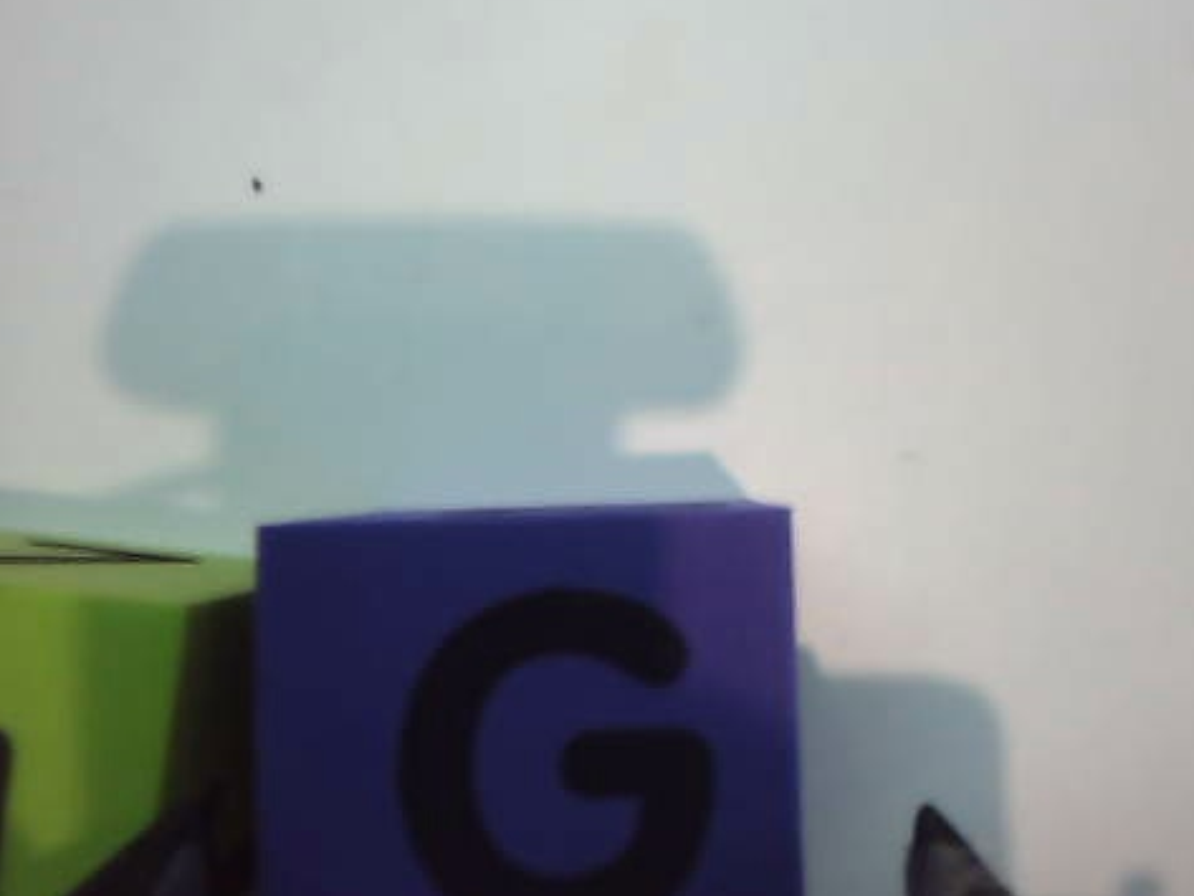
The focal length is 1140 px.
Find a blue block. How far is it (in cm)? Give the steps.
Position in the image: (529, 712)
Opposite edges: (258, 759), (794, 746)
Apparent size = sqrt((794 - 258)^2 + (759 - 746)^2) = 536 px
Real size: about 4.4 cm
Depth = focal length * real size / apparent size = 1140 * 4.4 / 536 = 9.4 cm
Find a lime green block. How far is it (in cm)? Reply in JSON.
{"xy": [107, 656], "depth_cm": 10.5}
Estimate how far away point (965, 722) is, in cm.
15.3
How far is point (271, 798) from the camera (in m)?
0.094
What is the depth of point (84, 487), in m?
0.155
